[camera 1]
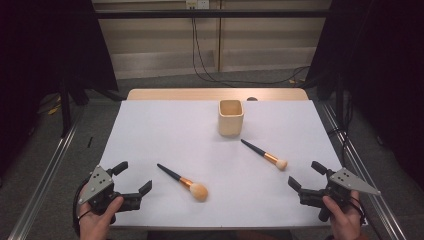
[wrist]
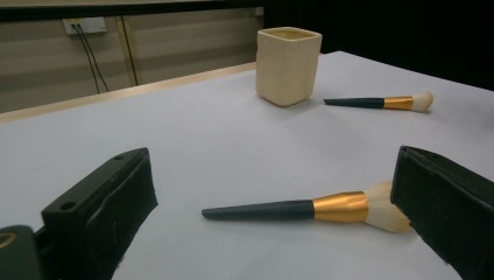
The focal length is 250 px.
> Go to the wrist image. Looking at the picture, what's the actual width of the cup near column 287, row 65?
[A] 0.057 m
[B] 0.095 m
[B] 0.095 m
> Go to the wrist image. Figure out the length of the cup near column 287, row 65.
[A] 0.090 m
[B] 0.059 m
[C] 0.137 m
[C] 0.137 m
